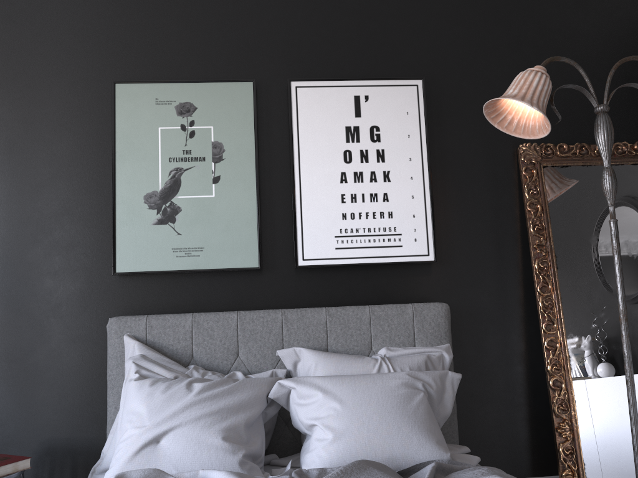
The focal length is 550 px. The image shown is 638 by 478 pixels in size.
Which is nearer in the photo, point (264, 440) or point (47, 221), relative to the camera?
point (264, 440)

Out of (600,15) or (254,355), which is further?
(600,15)

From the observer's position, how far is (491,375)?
307 cm

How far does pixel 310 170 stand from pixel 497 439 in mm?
1806

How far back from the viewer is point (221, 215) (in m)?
3.01

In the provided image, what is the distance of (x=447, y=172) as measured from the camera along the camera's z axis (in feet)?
10.4

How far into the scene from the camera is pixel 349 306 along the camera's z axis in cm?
293

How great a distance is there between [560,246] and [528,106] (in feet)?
2.92

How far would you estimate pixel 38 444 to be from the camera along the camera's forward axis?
286 cm

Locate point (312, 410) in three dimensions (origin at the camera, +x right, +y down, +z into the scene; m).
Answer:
(-0.03, 0.68, 2.34)

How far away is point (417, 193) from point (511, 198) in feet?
1.86

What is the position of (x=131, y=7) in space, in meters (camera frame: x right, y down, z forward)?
(-1.08, -1.39, 3.17)

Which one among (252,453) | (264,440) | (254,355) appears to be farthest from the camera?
(254,355)

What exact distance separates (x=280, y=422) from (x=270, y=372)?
0.91 ft

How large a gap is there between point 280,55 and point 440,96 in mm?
963

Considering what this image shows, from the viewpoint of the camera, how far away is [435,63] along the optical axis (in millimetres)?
3255

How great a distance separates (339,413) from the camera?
226 centimetres

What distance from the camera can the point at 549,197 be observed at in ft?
10.4

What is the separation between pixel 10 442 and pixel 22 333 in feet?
1.84

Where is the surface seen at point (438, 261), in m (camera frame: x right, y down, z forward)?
(0.67, 0.07, 3.12)

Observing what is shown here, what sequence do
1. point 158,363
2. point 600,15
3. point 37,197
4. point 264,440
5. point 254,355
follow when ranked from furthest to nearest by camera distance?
1. point 600,15
2. point 37,197
3. point 254,355
4. point 158,363
5. point 264,440

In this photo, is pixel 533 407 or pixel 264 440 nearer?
pixel 264 440

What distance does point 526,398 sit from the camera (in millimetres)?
3065
